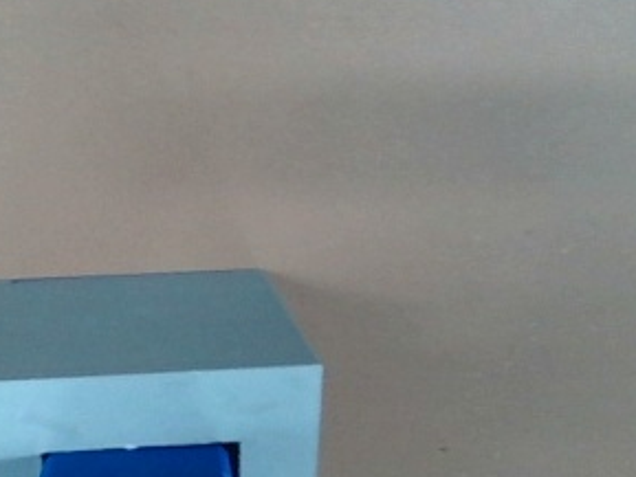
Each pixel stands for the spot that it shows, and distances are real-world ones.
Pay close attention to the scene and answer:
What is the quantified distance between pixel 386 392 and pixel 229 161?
0.335 ft

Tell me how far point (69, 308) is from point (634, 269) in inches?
7.85

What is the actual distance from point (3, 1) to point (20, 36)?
11 mm

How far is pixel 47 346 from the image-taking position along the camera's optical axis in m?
0.21

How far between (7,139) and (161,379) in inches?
3.91

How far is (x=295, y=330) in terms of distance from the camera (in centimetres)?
23.1

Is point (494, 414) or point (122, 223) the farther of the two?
point (494, 414)

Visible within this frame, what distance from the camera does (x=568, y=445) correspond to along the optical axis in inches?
13.13

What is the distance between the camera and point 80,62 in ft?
0.82

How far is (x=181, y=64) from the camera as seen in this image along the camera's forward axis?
258mm

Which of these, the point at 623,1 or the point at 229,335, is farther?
the point at 623,1

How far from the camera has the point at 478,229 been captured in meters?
0.30

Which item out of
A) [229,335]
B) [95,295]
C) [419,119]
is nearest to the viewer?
[229,335]

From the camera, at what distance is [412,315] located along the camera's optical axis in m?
0.30

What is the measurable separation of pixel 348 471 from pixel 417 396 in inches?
1.48

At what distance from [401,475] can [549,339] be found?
73mm

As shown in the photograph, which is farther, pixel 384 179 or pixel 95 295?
pixel 384 179

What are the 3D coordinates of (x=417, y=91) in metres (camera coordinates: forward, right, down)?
(0.280, 0.030, -0.046)

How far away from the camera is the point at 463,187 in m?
0.29

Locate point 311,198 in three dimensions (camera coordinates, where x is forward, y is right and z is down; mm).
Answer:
(280, -3, -12)

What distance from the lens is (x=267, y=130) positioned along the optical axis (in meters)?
0.27

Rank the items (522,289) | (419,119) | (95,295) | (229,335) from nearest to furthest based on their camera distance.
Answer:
(229,335)
(95,295)
(419,119)
(522,289)

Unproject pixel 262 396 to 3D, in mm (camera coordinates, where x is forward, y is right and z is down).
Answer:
(208, -14, 39)
